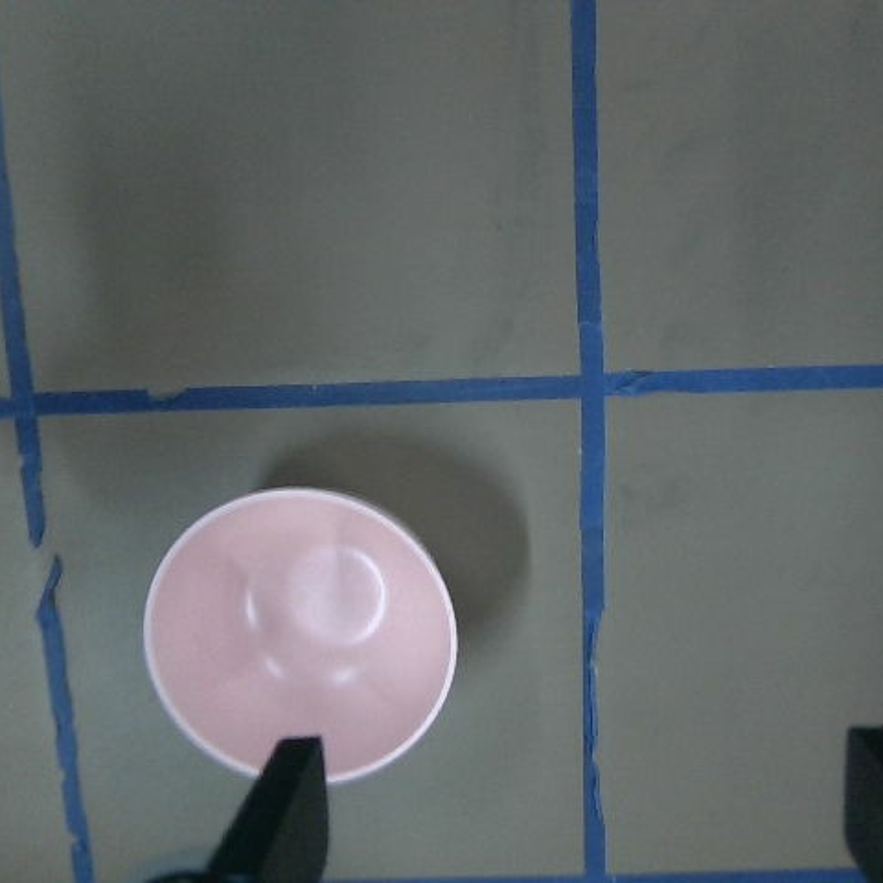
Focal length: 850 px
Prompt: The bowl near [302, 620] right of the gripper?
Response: No.

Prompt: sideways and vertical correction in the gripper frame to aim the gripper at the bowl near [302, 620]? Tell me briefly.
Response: Move the gripper 10.8 cm left and 4.2 cm down.

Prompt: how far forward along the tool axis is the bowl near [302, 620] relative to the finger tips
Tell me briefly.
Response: 21.2 cm or so.

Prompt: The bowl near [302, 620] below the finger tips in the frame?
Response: No.

